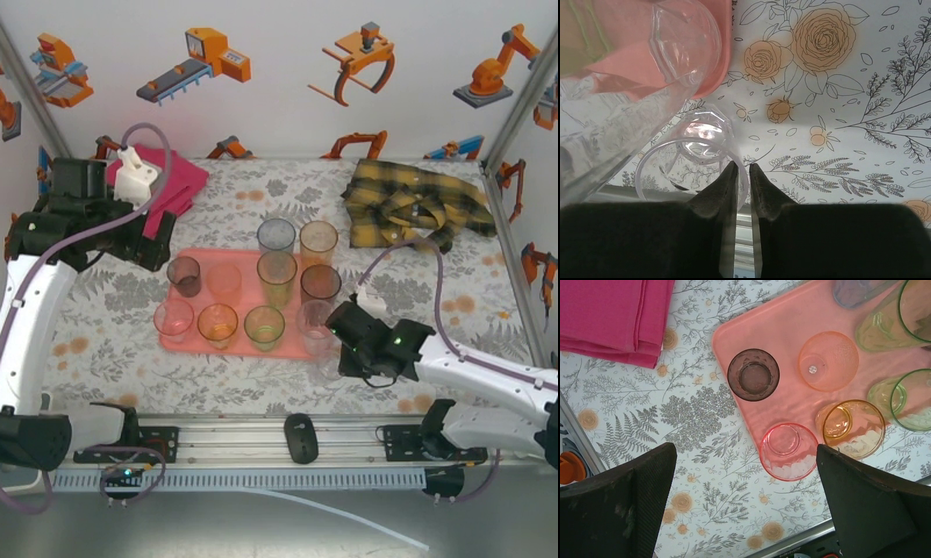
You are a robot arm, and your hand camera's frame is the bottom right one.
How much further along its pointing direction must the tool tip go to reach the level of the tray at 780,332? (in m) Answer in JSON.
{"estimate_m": 0.28}
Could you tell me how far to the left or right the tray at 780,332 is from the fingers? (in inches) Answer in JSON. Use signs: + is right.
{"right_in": 2}
